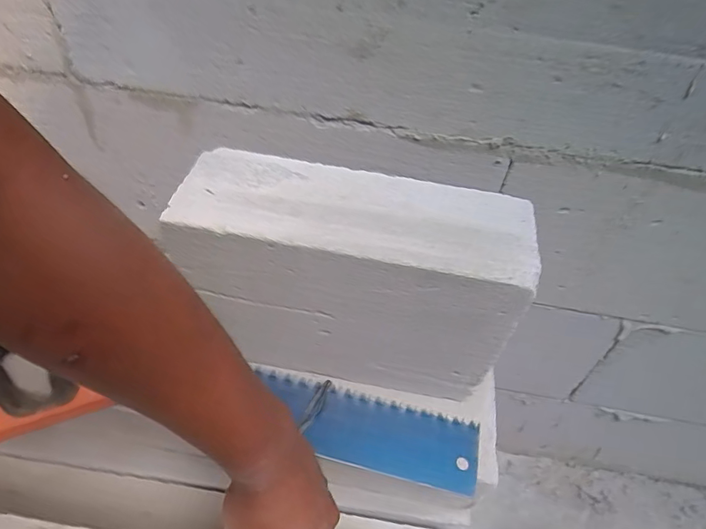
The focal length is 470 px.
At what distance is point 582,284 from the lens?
49.3 cm

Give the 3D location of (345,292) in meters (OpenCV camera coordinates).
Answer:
(-0.006, 0.022, 0.374)

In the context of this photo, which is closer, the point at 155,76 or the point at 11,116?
the point at 11,116

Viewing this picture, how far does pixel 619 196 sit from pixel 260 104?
0.33m

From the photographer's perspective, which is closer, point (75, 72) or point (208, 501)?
point (75, 72)

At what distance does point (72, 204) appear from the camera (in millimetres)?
211

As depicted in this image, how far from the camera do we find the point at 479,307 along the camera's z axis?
1.169ft

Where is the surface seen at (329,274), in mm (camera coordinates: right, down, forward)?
(-18, 8, 359)

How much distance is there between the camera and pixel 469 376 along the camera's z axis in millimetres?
436

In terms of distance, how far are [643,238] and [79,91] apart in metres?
0.54

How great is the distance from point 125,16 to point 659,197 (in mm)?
470

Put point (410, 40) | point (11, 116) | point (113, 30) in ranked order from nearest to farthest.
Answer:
point (11, 116) < point (410, 40) < point (113, 30)

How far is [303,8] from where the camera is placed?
35.1cm

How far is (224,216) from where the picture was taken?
0.35m

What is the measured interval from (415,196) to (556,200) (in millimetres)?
142

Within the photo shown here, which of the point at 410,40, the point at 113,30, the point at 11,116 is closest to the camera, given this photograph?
the point at 11,116

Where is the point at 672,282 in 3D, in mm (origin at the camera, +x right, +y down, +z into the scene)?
(315, 18, 461)

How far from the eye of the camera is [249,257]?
0.36 meters

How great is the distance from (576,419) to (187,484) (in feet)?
1.78

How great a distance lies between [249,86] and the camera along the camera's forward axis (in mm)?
406

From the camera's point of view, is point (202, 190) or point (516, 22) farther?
point (202, 190)

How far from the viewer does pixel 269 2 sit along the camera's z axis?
1.156 feet

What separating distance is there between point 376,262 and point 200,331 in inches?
5.24
